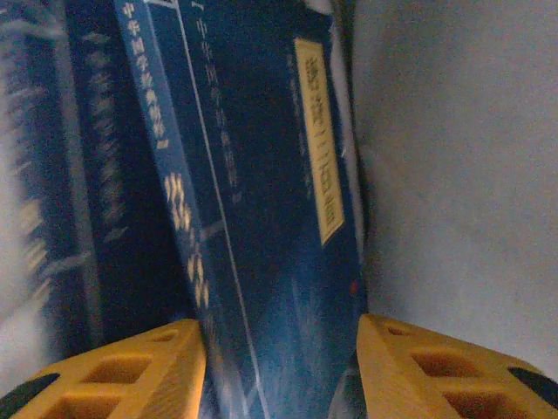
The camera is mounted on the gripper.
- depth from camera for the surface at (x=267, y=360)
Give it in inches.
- 4.0 in.
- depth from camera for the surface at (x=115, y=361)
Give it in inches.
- 2.8 in.
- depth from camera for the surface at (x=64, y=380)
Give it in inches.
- 2.5 in.
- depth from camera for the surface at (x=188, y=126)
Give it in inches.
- 3.1 in.
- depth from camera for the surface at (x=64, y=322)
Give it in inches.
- 2.9 in.
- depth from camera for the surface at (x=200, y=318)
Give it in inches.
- 3.3 in.
